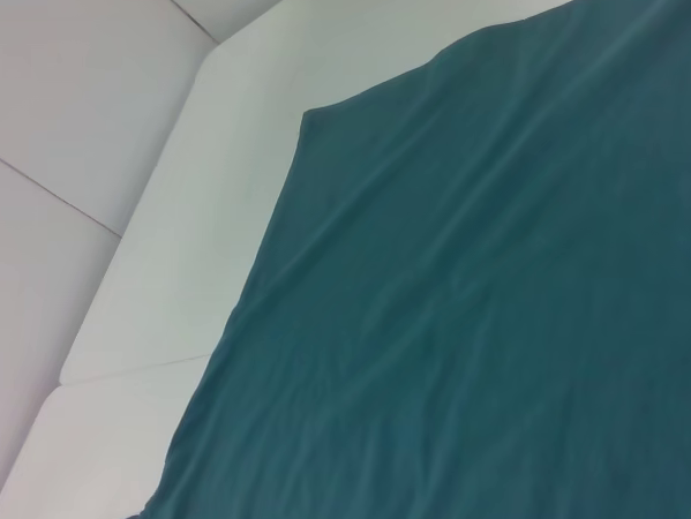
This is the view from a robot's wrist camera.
**Looking at this photo, is point column 188, row 276 farther from the camera than point column 74, row 302?**
no

**In terms of depth, which comes first from the camera: point column 173, row 382 or point column 350, row 473?**
point column 350, row 473

**How far is point column 20, row 367 from where the picture was taken? Measure in metres.**
0.853 metres

**Depth estimate for point column 159, row 38, please. Measure in metres.**
1.081 metres

